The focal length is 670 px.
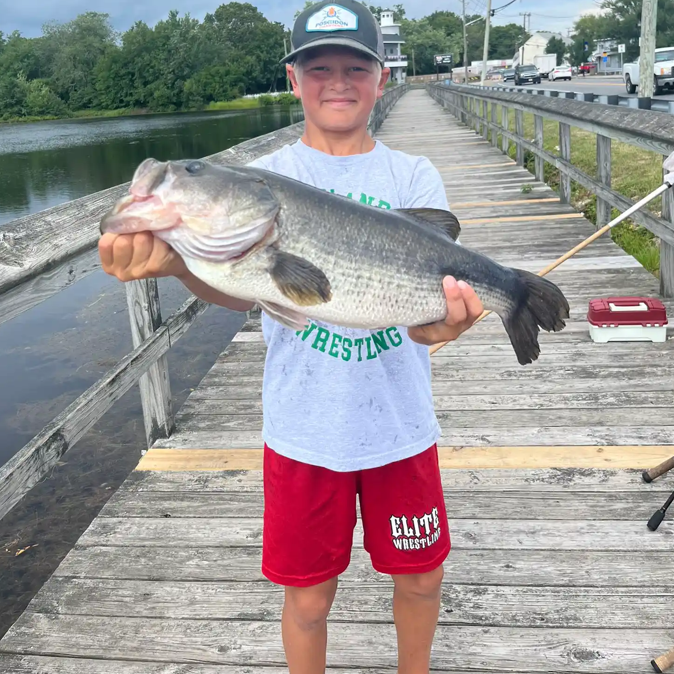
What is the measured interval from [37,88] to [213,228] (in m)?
85.5

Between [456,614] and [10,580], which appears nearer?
[456,614]

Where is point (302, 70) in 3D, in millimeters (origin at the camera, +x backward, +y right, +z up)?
(-2031, -104, 809)

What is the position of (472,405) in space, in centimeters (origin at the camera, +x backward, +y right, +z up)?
(-420, 85, -43)

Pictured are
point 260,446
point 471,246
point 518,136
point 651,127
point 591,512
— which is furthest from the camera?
point 518,136

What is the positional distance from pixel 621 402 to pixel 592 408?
0.20 metres

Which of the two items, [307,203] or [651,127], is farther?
[651,127]

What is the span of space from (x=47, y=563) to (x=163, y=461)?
133 centimetres

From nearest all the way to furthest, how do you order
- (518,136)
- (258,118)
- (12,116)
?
(518,136) → (258,118) → (12,116)

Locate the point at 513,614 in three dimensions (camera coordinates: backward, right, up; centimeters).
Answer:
(-248, 66, -104)

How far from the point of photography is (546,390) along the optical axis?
4318 mm

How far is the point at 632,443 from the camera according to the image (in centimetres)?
357

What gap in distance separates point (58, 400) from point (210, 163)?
6127 mm

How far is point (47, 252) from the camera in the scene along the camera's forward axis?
8.61 ft

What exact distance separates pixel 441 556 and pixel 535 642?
644mm

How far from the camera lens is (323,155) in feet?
6.76

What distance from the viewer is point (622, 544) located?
9.20ft

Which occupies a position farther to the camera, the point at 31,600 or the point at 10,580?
the point at 10,580

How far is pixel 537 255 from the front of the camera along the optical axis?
7.31m

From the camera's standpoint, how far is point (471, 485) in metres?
3.32

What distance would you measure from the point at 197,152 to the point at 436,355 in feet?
91.1

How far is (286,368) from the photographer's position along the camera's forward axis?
77.2 inches

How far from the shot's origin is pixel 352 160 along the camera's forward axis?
205 cm
